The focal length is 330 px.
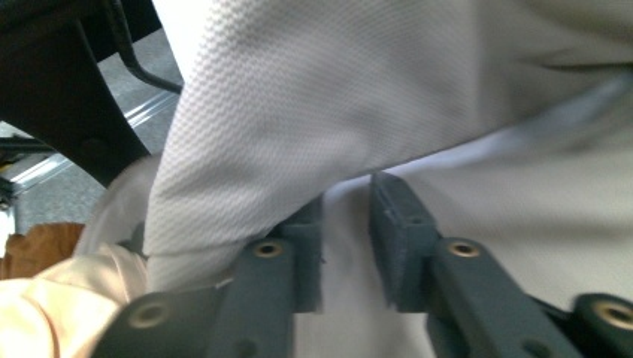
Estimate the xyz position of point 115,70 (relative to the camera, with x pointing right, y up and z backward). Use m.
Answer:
(-0.862, 0.464, -1.387)

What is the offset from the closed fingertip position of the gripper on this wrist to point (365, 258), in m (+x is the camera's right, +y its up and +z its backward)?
(0.007, -0.020, 0.006)

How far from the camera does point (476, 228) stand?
4.04 inches

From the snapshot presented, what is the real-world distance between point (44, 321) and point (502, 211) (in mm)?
270

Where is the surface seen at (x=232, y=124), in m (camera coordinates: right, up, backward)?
(-0.017, 0.011, -0.064)

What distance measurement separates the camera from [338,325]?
0.321ft

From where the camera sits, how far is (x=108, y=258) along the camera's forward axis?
0.254m

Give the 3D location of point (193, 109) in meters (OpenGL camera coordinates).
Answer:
(-0.023, 0.013, -0.062)

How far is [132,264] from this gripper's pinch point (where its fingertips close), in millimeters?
213

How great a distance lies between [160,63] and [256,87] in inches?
59.85

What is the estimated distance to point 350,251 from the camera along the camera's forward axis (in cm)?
10.9

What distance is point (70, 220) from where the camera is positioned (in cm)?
111.0

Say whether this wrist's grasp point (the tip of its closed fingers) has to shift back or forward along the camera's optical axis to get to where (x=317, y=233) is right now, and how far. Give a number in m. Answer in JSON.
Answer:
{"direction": "back", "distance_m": 0.038}

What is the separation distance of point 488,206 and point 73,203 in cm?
137.9

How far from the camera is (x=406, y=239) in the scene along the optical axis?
7.2 centimetres

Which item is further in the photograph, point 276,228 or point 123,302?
point 123,302

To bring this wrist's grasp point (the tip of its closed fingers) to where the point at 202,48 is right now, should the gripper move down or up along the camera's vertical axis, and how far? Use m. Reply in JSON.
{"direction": "up", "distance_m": 0.030}

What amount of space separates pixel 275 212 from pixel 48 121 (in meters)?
0.312

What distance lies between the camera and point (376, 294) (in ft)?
0.326

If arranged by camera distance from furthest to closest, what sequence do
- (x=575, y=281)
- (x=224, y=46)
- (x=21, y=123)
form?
(x=21, y=123) → (x=575, y=281) → (x=224, y=46)

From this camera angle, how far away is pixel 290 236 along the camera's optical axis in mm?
75

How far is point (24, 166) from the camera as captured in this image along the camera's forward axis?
4.165ft

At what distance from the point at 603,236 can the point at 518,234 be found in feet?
0.075

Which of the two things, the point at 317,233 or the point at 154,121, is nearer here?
the point at 317,233

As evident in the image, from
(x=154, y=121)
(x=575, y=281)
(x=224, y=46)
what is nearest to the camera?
(x=224, y=46)

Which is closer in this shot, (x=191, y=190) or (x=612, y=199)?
(x=191, y=190)

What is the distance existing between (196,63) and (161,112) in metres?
1.337
